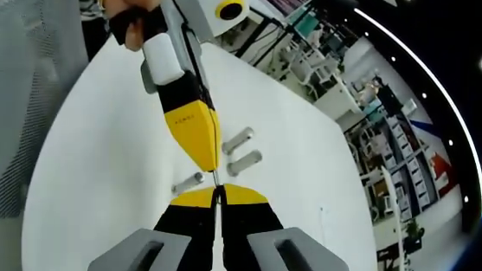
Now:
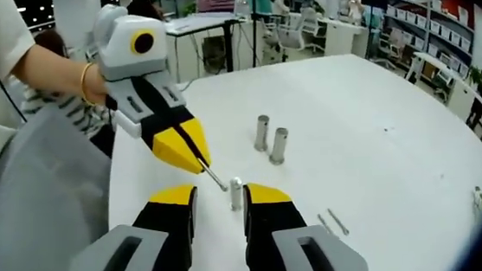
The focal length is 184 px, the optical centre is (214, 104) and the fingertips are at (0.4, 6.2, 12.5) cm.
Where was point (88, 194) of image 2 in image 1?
[44, 71]
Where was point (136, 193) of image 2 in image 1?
[96, 116]
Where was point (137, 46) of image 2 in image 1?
[224, 8]
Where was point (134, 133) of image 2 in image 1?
[163, 76]
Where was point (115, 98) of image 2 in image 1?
[168, 23]
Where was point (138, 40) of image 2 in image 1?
[231, 5]
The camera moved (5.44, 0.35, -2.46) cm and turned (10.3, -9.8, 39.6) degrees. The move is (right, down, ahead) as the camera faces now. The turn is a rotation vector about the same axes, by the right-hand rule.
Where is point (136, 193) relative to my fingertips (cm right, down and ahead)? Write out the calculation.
Same point in image 1: (96, 116)
Lens distortion: large, but it has little effect on this depth
Corrected for the turn = (96, 116) rotated by (-10.3, 9.8, -39.6) degrees = (172, 207)
Parallax in x = 172 - 136 = 36 px
Pixels from centre = 172 - 214 = -42 px
Depth = (focal length * move right - pixels from centre * move ahead) / parallax = (184 * 5.44 - (-42) * (-2.46)) / 36 = (1000.96 - 103.32) / 36 = 897.64 / 36 = 24.9 cm
Right of the camera: about -12.5 cm
Down from the camera: about 14.2 cm
From the fingertips = (right, down, depth) - fingertips = (-12.5, 14.2, 24.9) - (0.4, 6.2, 12.5) = (-12.9, 8.0, 12.4) cm
Between the fingers? no
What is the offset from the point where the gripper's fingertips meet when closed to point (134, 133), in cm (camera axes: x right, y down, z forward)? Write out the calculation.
Same point in image 1: (163, 76)
Lens distortion: small
Corrected for the turn = (163, 76) rotated by (-10.3, 9.8, -39.6) degrees = (198, 135)
Parallax in x = 198 - 134 = 64 px
Pixels from centre = 198 - 214 = -16 px
Depth = (focal length * move right - pixels from centre * move ahead) / parallax = (184 * 5.44 - (-16) * (-2.46)) / 64 = (1000.96 - 39.36) / 64 = 961.6 / 64 = 15.0 cm
Right of the camera: about -7.1 cm
Down from the camera: about 2.6 cm
From the fingertips = (right, down, depth) - fingertips = (-7.1, 2.6, 15.0) - (0.4, 6.2, 12.5) = (-7.5, -3.6, 2.5) cm
Between the fingers? no
